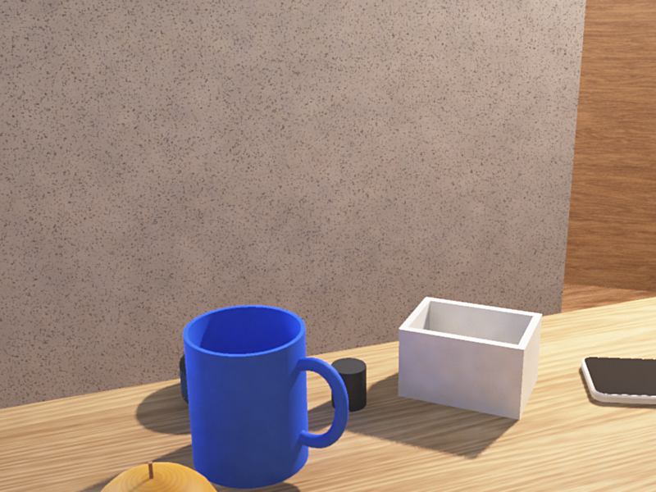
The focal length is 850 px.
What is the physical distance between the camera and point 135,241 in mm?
993

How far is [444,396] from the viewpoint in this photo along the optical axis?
0.704 m

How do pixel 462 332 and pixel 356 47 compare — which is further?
pixel 356 47

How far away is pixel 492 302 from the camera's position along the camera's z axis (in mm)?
1190

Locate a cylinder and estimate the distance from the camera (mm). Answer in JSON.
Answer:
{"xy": [353, 381], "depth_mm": 689}

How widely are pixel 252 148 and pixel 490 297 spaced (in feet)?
1.347

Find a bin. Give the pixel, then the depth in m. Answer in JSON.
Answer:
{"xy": [469, 360], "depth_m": 0.684}

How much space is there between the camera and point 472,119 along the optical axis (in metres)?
1.091

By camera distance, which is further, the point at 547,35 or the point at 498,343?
the point at 547,35

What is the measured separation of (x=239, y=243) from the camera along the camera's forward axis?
3.403 feet

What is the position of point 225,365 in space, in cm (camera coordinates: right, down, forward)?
(-6.9, 8.0, 56.9)

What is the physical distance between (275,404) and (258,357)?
40mm

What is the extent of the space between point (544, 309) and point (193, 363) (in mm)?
757

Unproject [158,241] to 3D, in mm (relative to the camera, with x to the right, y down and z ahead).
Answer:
(-200, -5, 1002)

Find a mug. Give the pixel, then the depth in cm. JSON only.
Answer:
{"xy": [253, 395], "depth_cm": 57.7}

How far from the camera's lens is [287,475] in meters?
0.609

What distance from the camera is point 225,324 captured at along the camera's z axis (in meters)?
0.645

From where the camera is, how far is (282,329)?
642mm

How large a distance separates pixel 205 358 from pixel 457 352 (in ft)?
0.719

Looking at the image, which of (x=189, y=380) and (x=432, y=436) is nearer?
(x=189, y=380)
